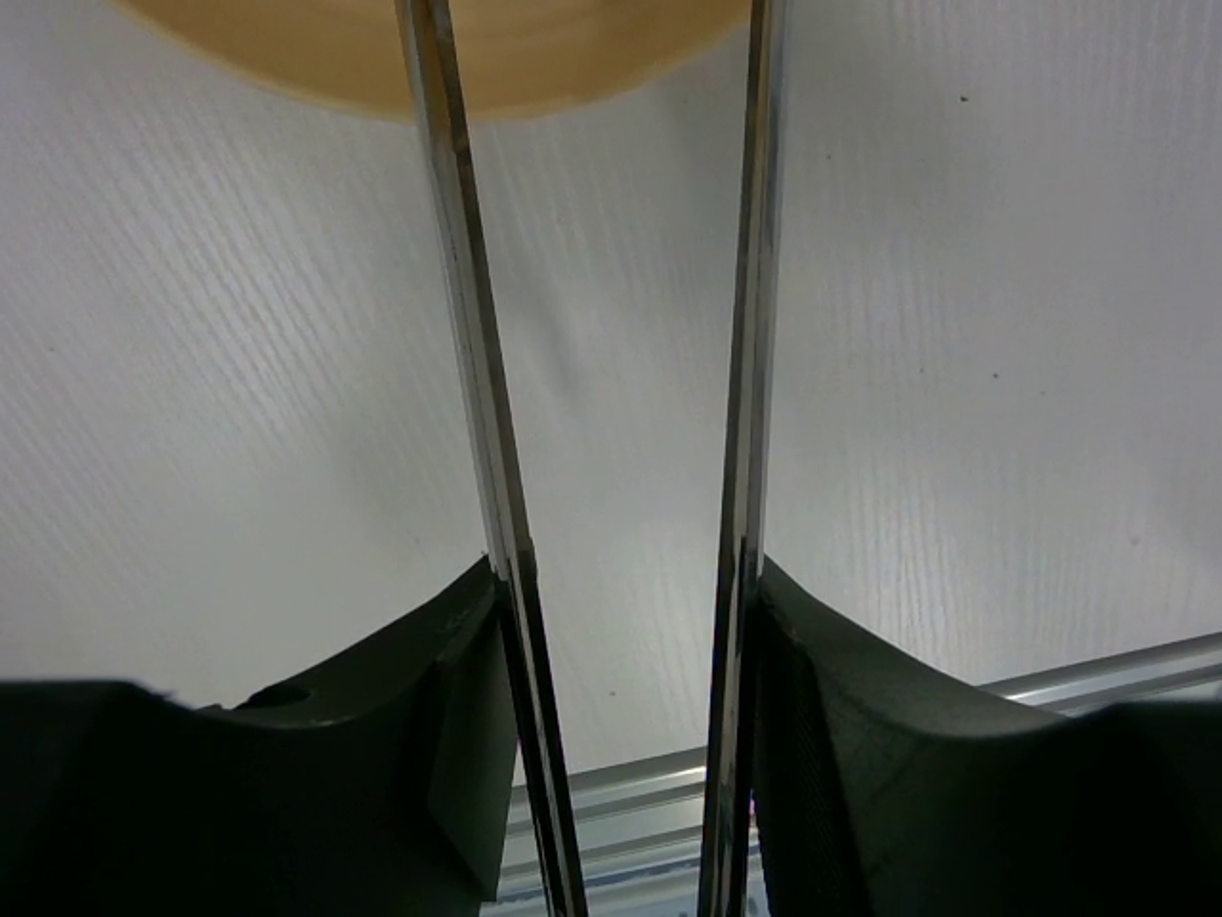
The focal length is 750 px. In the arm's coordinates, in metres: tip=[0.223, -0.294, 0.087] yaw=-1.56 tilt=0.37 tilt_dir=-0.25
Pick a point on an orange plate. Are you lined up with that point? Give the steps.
Orange plate: pixel (537, 56)
Where the gripper would land: (602, 402)
Gap right in the picture ~ -0.012 m
Gap up in the picture ~ 0.087 m
Picture right, in the arm's axes = (cos(yaw), sin(yaw)) = (cos(-1.56), sin(-1.56)) = (0.011, -1.000)
Picture up, in the arm's axes = (-sin(yaw), cos(yaw)) = (1.000, 0.011)
Move = gap right * picture right + gap up * picture up = -0.012 * (0.011, -1.000) + 0.087 * (1.000, 0.011) = (0.087, 0.013) m
Goal = tip + move = (0.223, -0.294) + (0.087, 0.013) = (0.310, -0.281) m
Length of the move = sqrt(0.087**2 + 0.013**2) = 0.088 m
Lined up (within 0.02 m)? 0.088 >= 0.02, so no
